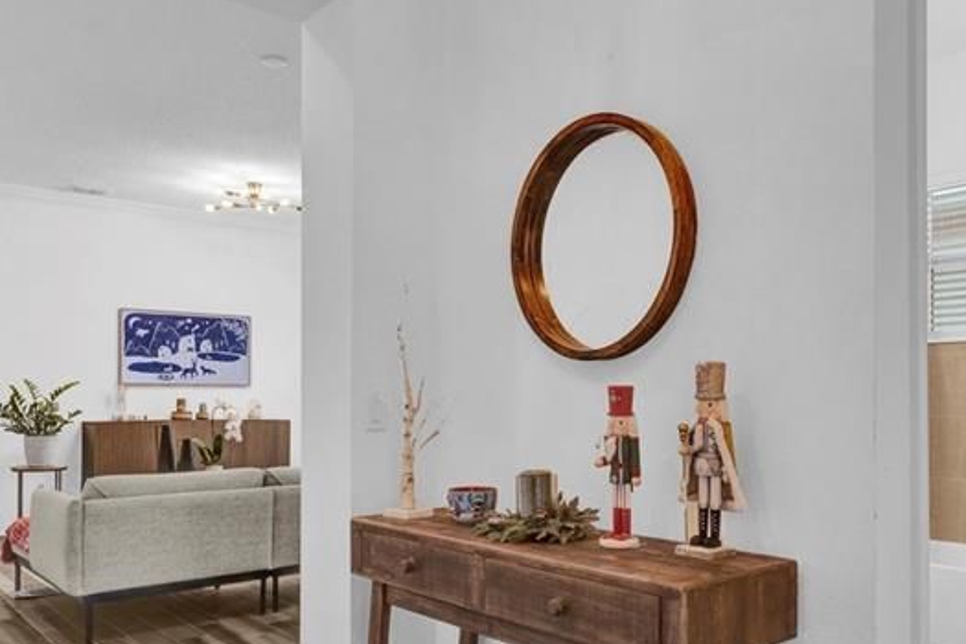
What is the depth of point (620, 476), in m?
1.896
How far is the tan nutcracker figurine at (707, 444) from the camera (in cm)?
179.7
